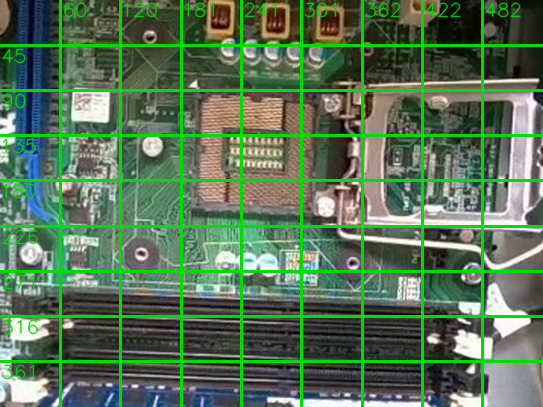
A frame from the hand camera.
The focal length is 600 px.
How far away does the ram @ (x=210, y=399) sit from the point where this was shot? About 7.6 inches
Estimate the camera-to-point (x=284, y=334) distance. About 8.2 inches
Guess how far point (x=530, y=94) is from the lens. About 7.8 inches
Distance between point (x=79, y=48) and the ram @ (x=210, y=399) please About 5.0 inches
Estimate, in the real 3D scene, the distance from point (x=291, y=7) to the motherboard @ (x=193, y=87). About 1.7 inches
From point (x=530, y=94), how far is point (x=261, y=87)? About 3.4 inches
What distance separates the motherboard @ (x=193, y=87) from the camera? About 8.3 inches
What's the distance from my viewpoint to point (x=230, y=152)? About 8.3 inches
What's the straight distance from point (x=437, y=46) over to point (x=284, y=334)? About 4.5 inches
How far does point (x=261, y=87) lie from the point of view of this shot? About 8.3 inches
